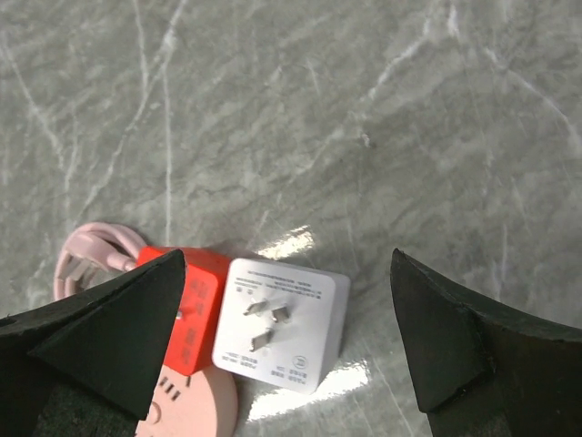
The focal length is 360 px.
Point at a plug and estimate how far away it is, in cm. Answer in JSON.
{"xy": [282, 318], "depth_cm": 17.6}
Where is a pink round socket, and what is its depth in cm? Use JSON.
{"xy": [193, 405], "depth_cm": 22.8}
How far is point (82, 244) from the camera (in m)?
0.263
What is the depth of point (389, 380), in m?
0.222
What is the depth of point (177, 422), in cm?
23.0
